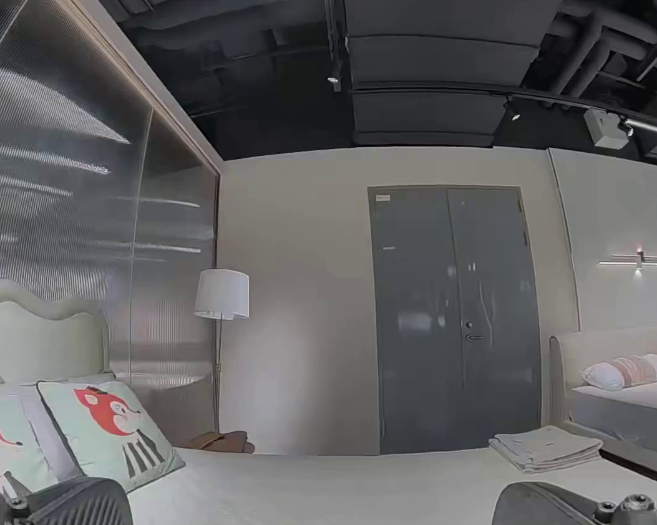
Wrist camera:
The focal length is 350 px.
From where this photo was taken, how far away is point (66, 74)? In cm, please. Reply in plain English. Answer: The depth of point (66, 74) is 128.2 centimetres.
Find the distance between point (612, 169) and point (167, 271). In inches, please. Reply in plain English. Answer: Between point (612, 169) and point (167, 271), the distance is 172.5 inches.
